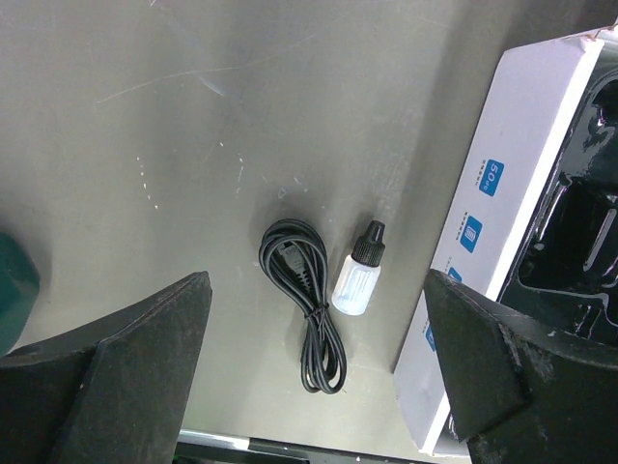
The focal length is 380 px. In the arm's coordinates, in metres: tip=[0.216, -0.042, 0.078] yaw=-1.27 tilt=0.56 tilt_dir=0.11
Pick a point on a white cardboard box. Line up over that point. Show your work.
White cardboard box: at (542, 77)
Spot straight below the gripper: (306, 238)
Gap right in the picture ≈ 0.095 m
Gap up in the picture ≈ 0.076 m
Picture right, in the arm's axes = (cos(yaw), sin(yaw)) = (cos(-1.27), sin(-1.27)) = (0.296, -0.955)
Picture up, in the arm's axes = (-sin(yaw), cos(yaw)) = (0.955, 0.296)
Move = gap right * picture right + gap up * picture up = 0.095 * (0.296, -0.955) + 0.076 * (0.955, 0.296) = (0.101, -0.068) m
Target = tip + move = (0.216, -0.042) + (0.101, -0.068) = (0.317, -0.110) m
Distance to move = sqrt(0.101^2 + (-0.068)^2) = 0.122 m
Lined up to begin with (within 0.02 m)? 0.122 >= 0.02, so no
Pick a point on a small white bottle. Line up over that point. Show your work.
Small white bottle: at (357, 280)
Spot straight below the gripper: (306, 238)
Gap right in the picture ≈ 0.028 m
Gap up in the picture ≈ -0.025 m
Picture right, in the arm's axes = (cos(yaw), sin(yaw)) = (cos(-1.27), sin(-1.27)) = (0.296, -0.955)
Picture up, in the arm's axes = (-sin(yaw), cos(yaw)) = (0.955, 0.296)
Move = gap right * picture right + gap up * picture up = 0.028 * (0.296, -0.955) + (-0.025) * (0.955, 0.296) = (-0.016, -0.034) m
Target = tip + move = (0.216, -0.042) + (-0.016, -0.034) = (0.200, -0.076) m
Distance to move = sqrt((-0.016)^2 + (-0.034)^2) = 0.038 m
Lined up to begin with (within 0.02 m)? 0.038 >= 0.02, so no
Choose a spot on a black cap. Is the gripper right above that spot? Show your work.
Black cap: at (368, 251)
Spot straight below the gripper: (306, 238)
Gap right in the picture ≈ 0.033 m
Gap up in the picture ≈ -0.008 m
Picture right, in the arm's axes = (cos(yaw), sin(yaw)) = (cos(-1.27), sin(-1.27)) = (0.296, -0.955)
Picture up, in the arm's axes = (-sin(yaw), cos(yaw)) = (0.955, 0.296)
Move = gap right * picture right + gap up * picture up = 0.033 * (0.296, -0.955) + (-0.008) * (0.955, 0.296) = (0.002, -0.034) m
Target = tip + move = (0.216, -0.042) + (0.002, -0.034) = (0.218, -0.076) m
Distance to move = sqrt(0.002^2 + (-0.034)^2) = 0.034 m
Lined up (within 0.02 m)? 0.034 >= 0.02, so no
